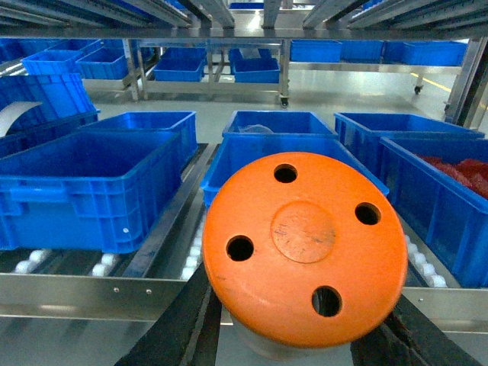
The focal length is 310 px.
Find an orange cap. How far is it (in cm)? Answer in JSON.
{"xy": [305, 248], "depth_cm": 6.4}
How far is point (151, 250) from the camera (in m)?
0.582
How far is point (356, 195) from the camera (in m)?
0.068
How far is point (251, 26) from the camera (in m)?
1.103
